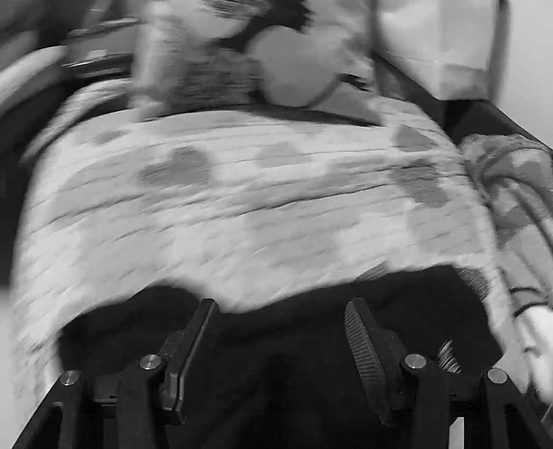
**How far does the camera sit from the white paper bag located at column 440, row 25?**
~36.3 cm

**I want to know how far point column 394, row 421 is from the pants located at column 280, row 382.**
~14.3 cm

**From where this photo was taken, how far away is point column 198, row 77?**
~34.0 cm

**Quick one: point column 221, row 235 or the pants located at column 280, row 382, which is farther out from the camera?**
point column 221, row 235

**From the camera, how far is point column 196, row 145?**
~34.6 cm

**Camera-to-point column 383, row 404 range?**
~6.5 cm

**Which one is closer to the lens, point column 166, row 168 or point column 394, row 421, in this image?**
point column 394, row 421

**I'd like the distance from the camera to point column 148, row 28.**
~31.3 cm

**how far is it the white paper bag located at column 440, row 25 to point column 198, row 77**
~42.5 cm

